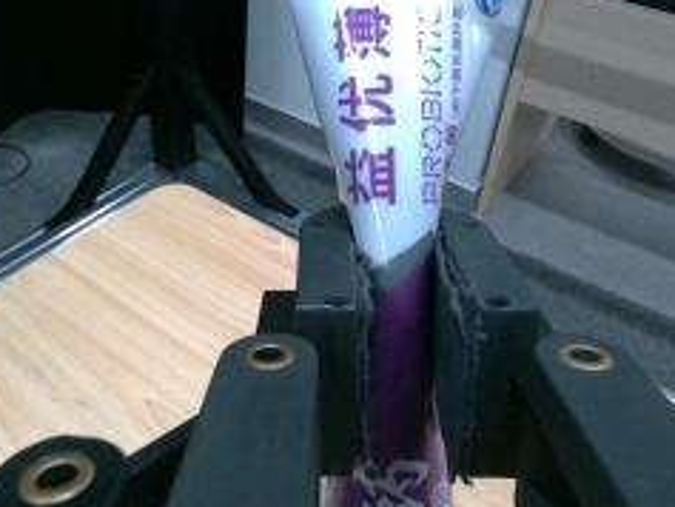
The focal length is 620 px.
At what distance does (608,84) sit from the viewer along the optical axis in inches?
48.00

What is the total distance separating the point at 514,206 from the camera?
62.00 inches

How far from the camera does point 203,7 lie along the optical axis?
52.75 inches

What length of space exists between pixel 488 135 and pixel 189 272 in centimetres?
109.6

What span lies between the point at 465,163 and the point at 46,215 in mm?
1009

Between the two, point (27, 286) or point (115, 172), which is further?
point (115, 172)

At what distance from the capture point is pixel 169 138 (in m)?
1.516

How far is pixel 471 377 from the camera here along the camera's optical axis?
3.12 inches

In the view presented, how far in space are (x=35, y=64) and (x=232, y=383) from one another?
1.622 m

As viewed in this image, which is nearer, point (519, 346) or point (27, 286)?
point (519, 346)

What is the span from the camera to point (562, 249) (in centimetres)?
146.8

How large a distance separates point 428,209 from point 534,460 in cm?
3.7

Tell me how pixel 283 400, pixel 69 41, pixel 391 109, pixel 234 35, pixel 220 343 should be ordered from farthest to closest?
1. pixel 69 41
2. pixel 234 35
3. pixel 220 343
4. pixel 391 109
5. pixel 283 400

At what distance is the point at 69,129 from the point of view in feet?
5.670

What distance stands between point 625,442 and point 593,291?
1.415 meters

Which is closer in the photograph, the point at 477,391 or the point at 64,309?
the point at 477,391

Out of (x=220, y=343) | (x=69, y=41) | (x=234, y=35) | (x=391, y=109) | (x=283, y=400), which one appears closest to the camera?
(x=283, y=400)

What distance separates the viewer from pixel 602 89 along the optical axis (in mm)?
1230

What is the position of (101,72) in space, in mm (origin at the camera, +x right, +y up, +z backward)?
(-623, 478, -1600)

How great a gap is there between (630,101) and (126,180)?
117.5 cm

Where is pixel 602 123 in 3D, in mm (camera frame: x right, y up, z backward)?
(549, 269, -1267)

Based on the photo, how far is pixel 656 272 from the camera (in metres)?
1.430

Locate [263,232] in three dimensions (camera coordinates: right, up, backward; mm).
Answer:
(-62, 18, -519)
